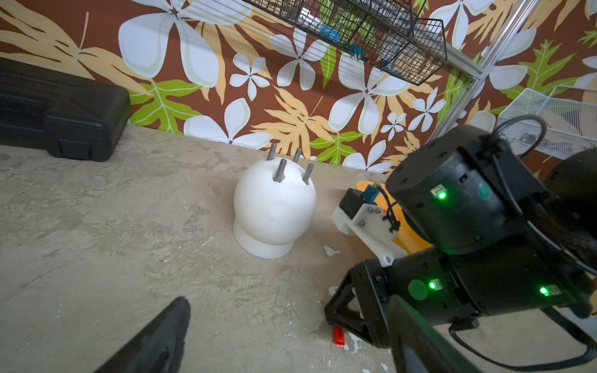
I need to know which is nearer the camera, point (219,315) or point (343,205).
point (219,315)
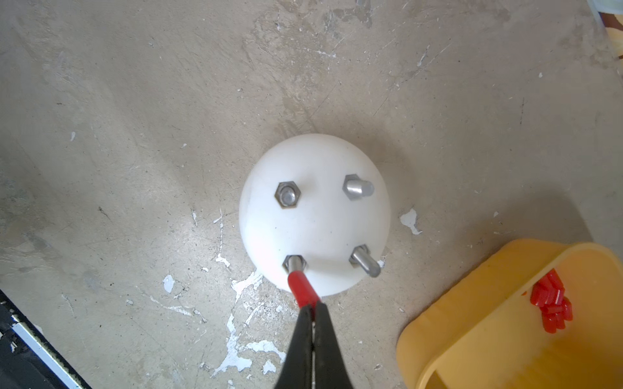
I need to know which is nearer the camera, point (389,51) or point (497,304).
point (497,304)
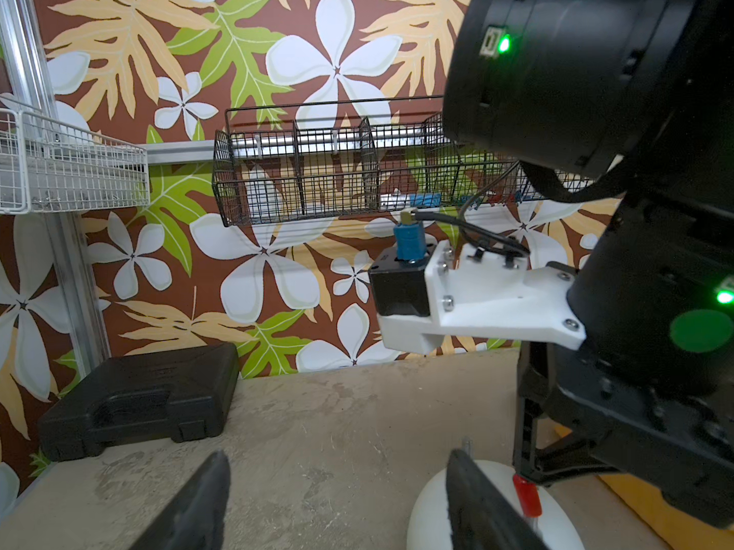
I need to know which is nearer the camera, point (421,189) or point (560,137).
point (560,137)
